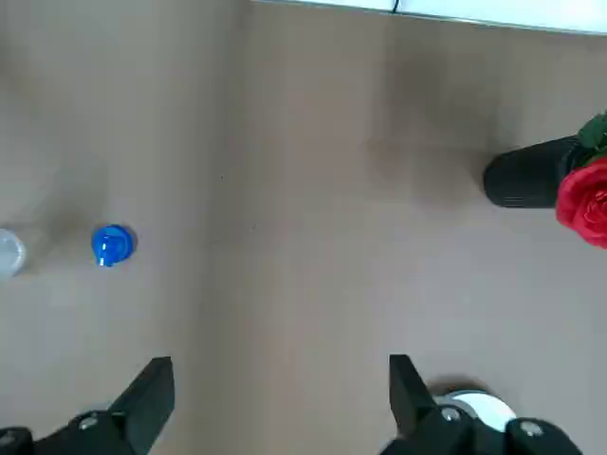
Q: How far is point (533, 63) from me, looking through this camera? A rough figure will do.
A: Approx. 26in
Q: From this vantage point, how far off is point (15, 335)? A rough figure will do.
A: Approx. 25in
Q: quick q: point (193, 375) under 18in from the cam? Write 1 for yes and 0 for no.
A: 0
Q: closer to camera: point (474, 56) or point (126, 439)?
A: Point (126, 439)
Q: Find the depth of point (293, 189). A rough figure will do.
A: Approx. 25in
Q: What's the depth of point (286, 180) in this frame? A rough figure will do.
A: Approx. 25in
